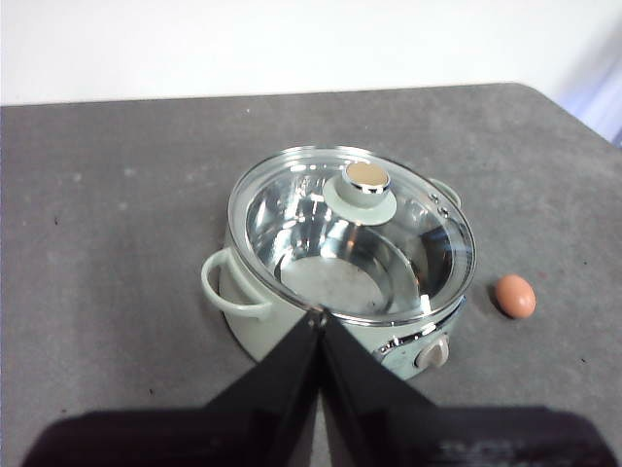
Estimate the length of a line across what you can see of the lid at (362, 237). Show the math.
Real size ≈ 23.6 cm
Opposite edges: (229, 200), (473, 268)
Apparent size = sqrt((473 - 229)^2 + (268 - 200)^2) = 253 px
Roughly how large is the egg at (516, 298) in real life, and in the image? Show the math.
Real size ≈ 5.3 cm
Opposite edges: (516, 274), (516, 317)
Apparent size = 317 - 274 = 43 px
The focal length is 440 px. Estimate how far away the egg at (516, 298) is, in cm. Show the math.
Depth = focal length * real size / apparent size = 440 * 5.3 / 43 = 54.2 cm
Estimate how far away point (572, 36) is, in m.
1.007
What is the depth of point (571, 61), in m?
1.071
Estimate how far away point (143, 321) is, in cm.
45.5
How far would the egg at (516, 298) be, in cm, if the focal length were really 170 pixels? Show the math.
Depth = focal length * real size / apparent size = 170 * 5.3 / 43 = 21.0 cm
